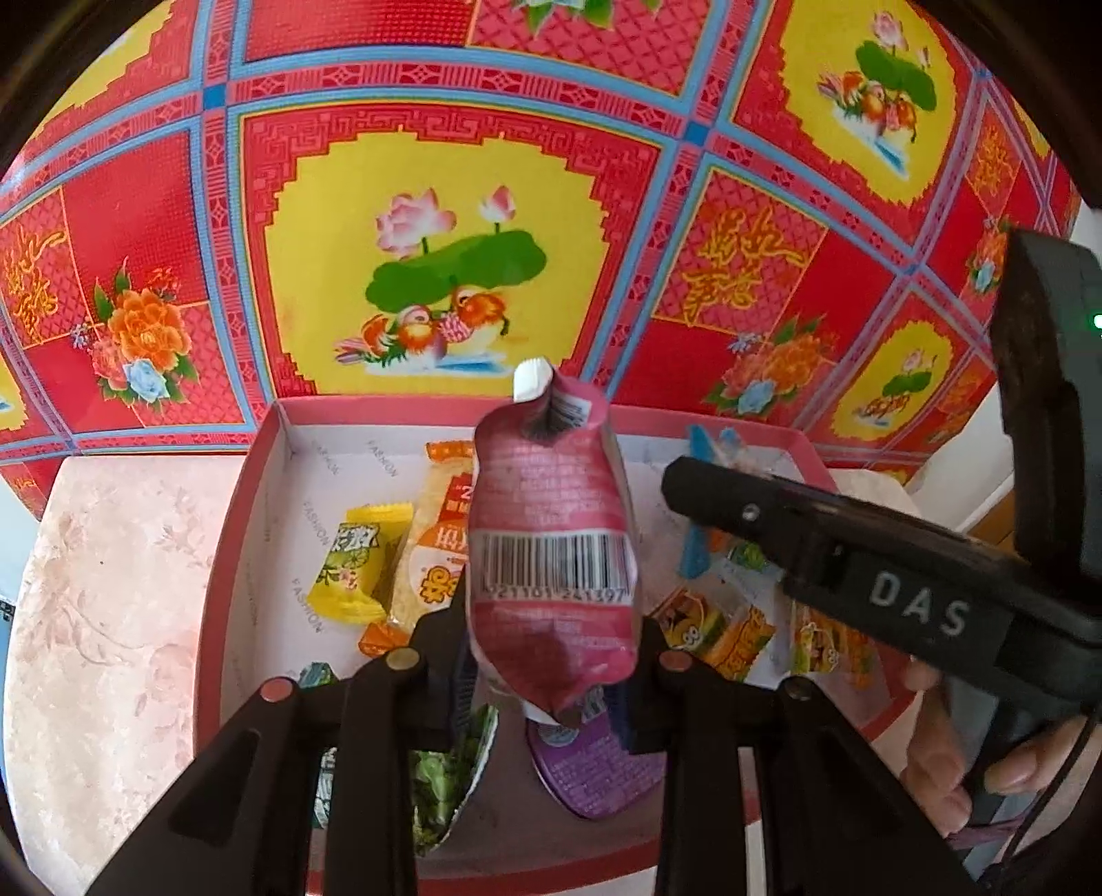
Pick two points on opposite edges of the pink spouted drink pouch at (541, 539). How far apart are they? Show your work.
Real size ≈ 3.4 cm
Edges: (467, 538), (638, 542)
Size in pixels = √((638 - 467)² + (542 - 538)²) = 171 px
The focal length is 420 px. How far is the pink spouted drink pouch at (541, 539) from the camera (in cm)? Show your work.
Depth = focal length · real size / size in pixels = 420 · 3.4 / 171 = 8.4 cm
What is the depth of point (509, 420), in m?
0.093
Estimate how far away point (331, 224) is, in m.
0.109
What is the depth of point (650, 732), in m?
0.066
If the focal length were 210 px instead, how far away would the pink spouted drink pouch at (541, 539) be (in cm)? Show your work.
Depth = focal length · real size / size in pixels = 210 · 3.4 / 171 = 4.2 cm
